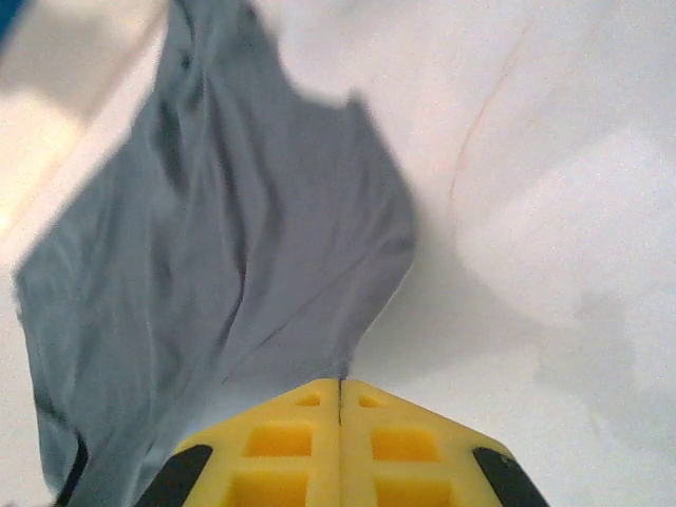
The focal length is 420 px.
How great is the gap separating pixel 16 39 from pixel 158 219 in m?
0.27

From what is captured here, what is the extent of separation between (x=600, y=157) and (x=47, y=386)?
723 millimetres

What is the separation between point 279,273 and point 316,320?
2.45 inches

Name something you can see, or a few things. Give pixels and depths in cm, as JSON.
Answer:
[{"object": "t-shirt", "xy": [244, 275], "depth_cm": 42.2}]

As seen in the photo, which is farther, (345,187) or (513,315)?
(345,187)

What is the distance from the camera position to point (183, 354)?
0.45 m

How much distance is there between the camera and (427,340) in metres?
0.31

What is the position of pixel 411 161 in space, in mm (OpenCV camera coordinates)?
(61, -75, 338)

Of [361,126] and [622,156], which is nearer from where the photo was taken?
[622,156]

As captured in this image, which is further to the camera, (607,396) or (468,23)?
(468,23)

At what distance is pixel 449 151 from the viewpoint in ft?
1.06

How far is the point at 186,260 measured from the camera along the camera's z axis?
468 mm

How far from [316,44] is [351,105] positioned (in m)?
0.08

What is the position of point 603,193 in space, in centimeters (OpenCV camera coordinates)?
(17.2, -3.8, 26.5)

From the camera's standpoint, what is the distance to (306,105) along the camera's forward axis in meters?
0.40

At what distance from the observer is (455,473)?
58mm

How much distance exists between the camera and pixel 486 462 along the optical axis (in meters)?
0.06

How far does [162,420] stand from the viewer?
455 millimetres
